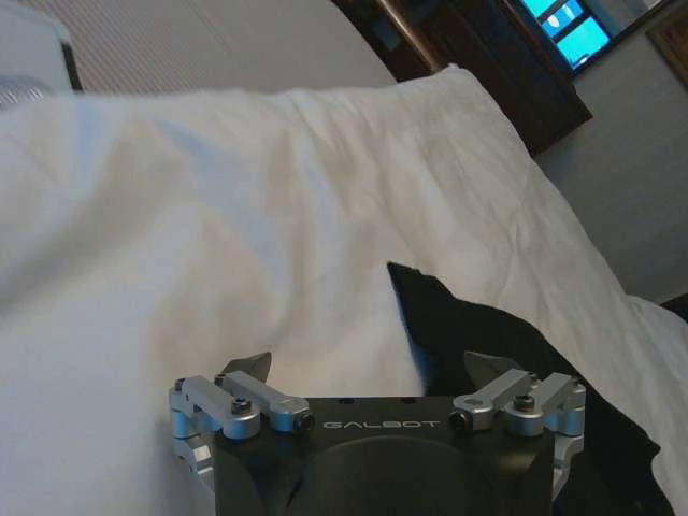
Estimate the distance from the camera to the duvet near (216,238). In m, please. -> Along the camera's viewing axis, the duvet near (216,238) is 0.23 m out.
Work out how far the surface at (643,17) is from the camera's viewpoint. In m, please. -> The distance between the lens and the surface at (643,17) is 2.61 m.
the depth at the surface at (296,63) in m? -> The range from the camera to the surface at (296,63) is 0.88 m.
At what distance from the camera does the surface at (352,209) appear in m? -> The camera depth at the surface at (352,209) is 0.33 m.
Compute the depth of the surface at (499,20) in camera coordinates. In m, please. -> Relative to the camera, the surface at (499,20) sits at a depth of 2.51 m.
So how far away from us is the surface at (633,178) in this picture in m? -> The range from the camera to the surface at (633,178) is 2.99 m.
